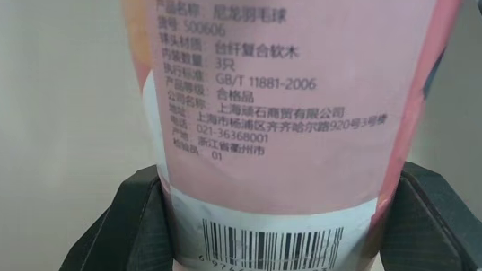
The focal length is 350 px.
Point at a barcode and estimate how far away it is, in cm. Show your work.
Pixel: (270, 252)
Opposite edges: (204, 245), (337, 252)
Size in the image = √((337 - 204)² + (252 - 245)²) = 133 px
Actual size ≈ 2.6 cm
Depth = focal length · actual size / size in the image = 350 · 2.6 / 133 = 6.8 cm
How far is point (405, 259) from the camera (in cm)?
7.1
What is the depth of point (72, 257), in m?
0.06
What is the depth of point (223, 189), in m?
0.06
